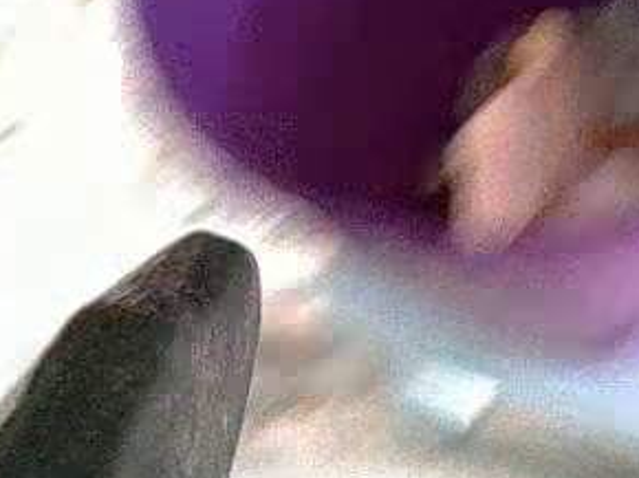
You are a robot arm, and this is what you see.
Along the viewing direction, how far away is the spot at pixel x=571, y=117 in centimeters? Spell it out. forty-nine centimetres
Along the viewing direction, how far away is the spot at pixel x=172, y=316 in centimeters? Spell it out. eight centimetres
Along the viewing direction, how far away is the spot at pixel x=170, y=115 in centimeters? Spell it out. thirty-two centimetres
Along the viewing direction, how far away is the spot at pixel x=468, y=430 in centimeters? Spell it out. seventy-nine centimetres
